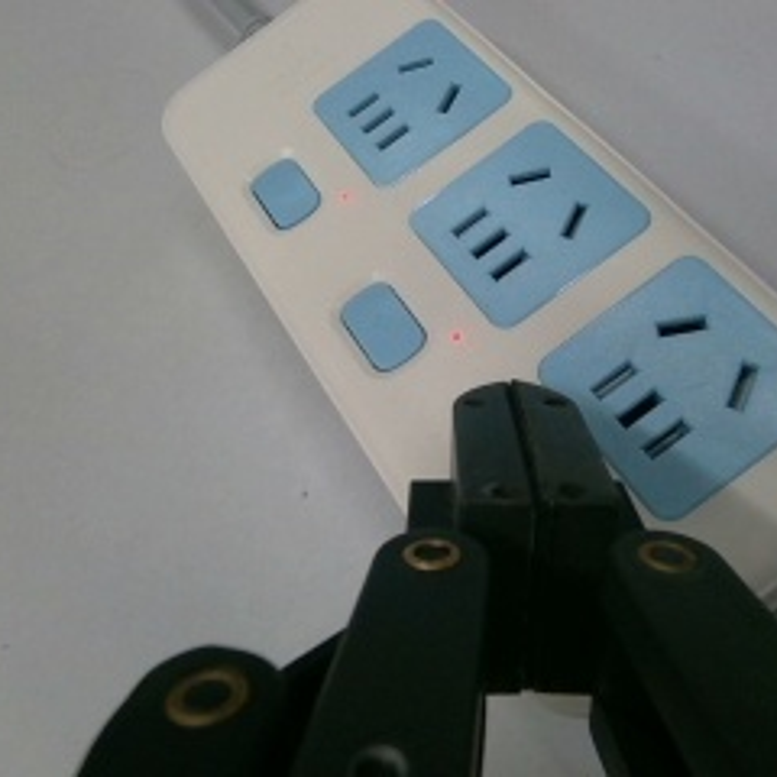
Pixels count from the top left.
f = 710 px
(1) need width of the small blue switch seen at (386, 331)
Solution: 1.1 centimetres
(2) I want to know how far the small blue switch seen at (386, 331) is from the camera.
Solution: 13.0 centimetres
